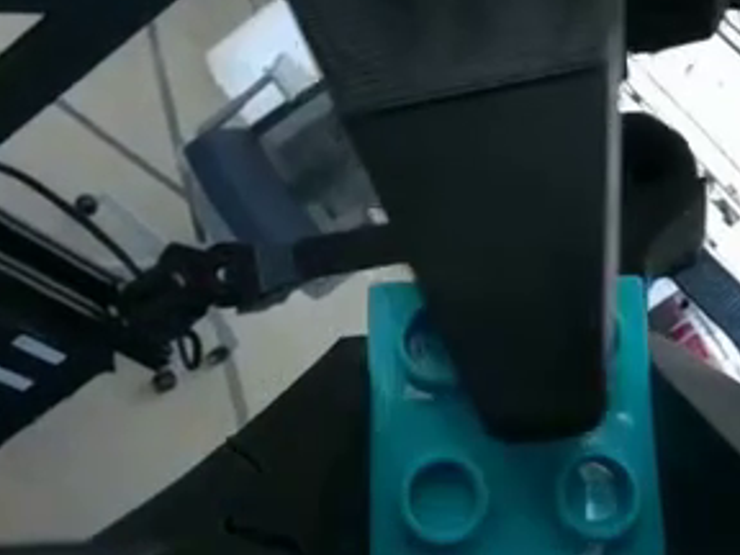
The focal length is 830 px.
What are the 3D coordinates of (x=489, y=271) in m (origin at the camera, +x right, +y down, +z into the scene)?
(0.012, -0.001, 0.080)

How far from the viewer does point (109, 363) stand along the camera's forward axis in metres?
0.738

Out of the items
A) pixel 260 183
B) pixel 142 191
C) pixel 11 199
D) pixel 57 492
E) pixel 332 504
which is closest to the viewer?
pixel 332 504

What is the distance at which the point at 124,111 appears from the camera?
3228 mm

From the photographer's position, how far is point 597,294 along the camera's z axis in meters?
0.078

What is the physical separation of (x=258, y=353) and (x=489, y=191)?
9.559ft

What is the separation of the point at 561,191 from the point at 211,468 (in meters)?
0.040

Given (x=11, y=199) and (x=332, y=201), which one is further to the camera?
(x=332, y=201)

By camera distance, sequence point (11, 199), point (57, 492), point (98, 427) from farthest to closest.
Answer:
point (98, 427) → point (57, 492) → point (11, 199)

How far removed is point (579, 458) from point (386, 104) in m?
0.041

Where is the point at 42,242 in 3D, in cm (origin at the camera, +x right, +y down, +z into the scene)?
(-27.1, -3.0, 71.2)

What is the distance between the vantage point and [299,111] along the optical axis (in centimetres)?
254.4

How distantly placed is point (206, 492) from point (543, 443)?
1.38 inches

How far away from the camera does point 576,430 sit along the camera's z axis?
0.260 ft

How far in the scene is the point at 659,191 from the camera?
165 mm

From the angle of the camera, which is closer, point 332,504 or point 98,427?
point 332,504

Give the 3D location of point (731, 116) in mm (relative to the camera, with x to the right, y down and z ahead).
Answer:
(1938, -861, 4283)

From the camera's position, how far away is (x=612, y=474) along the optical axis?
0.281 ft

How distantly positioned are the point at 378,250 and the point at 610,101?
65.2 centimetres

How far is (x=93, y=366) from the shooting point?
2.405 feet

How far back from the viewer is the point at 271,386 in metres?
2.880

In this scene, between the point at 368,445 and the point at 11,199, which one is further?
the point at 11,199
